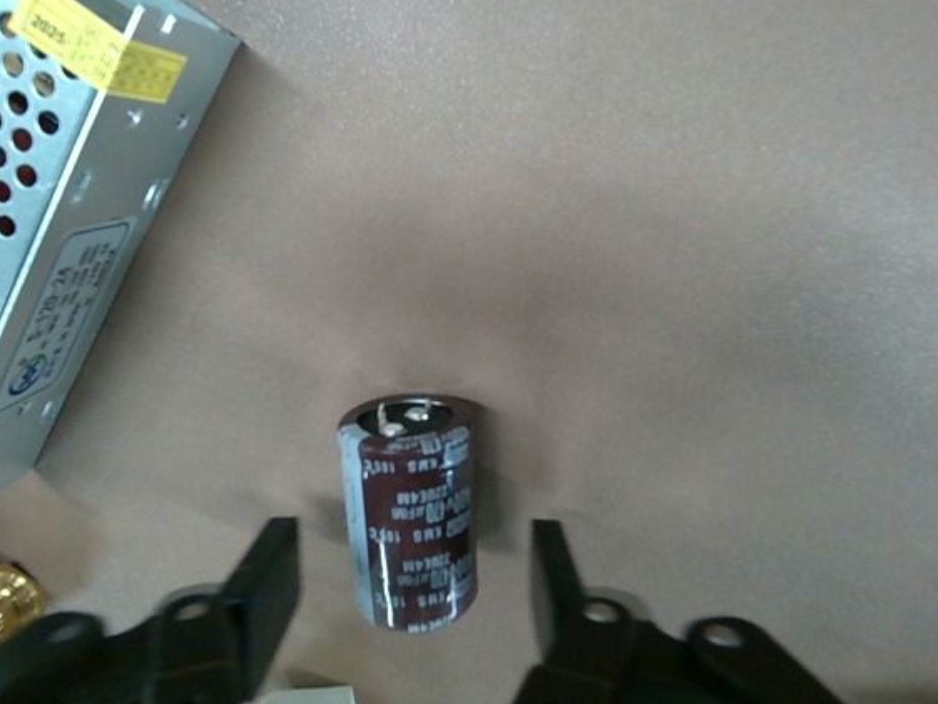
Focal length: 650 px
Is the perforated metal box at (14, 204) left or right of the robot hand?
Left, as far as I can tell.
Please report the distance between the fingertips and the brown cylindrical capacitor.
Around 38 millimetres to the brown cylindrical capacitor.
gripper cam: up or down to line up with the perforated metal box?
Up, toward the perforated metal box.
